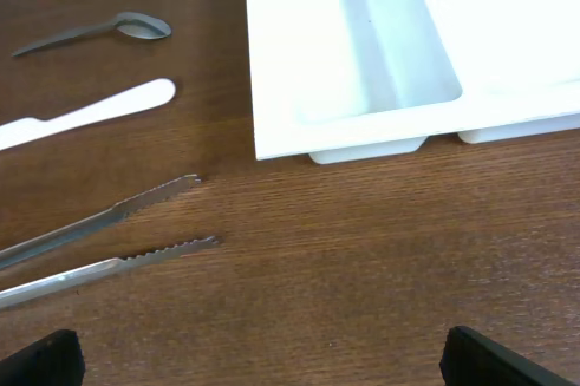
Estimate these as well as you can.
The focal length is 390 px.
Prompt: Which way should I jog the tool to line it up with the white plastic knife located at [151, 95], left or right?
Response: Left, judging by the image.

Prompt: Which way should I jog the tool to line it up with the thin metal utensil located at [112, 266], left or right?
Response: Left, judging by the image.

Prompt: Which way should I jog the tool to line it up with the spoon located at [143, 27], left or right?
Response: Left, judging by the image.

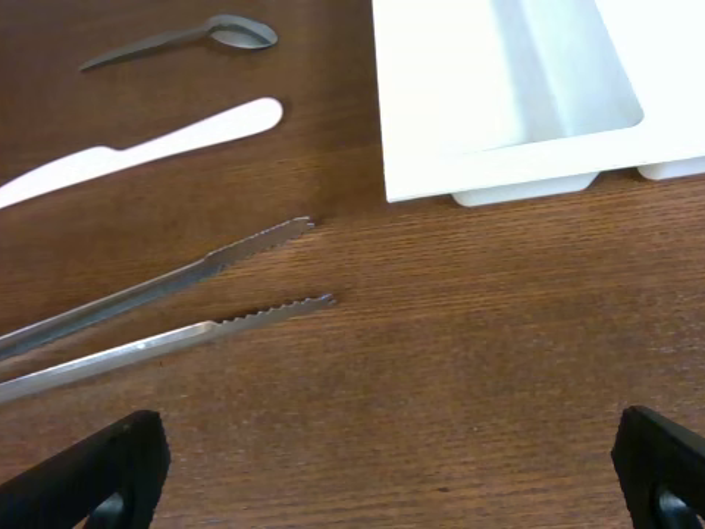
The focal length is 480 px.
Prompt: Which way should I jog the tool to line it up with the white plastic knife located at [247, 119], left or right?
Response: Left, judging by the image.

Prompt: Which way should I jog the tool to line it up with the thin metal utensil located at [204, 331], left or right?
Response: Left, judging by the image.

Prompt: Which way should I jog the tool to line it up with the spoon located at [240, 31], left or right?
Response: Left, judging by the image.

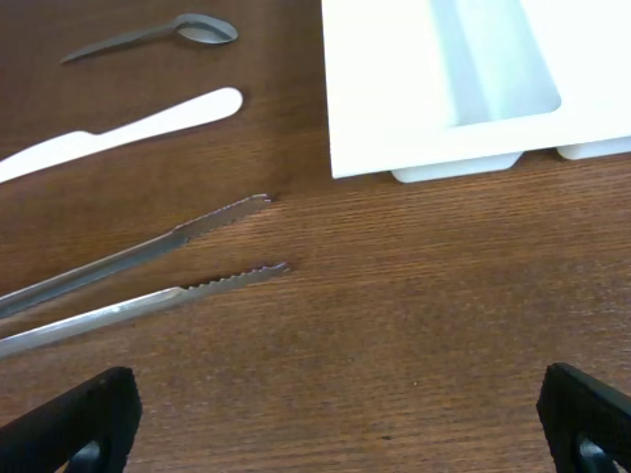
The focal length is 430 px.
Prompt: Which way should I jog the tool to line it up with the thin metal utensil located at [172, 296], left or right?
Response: Left, judging by the image.

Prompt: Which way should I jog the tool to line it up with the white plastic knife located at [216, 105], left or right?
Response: Left, judging by the image.

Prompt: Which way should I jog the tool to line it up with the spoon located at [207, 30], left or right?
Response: Left, judging by the image.

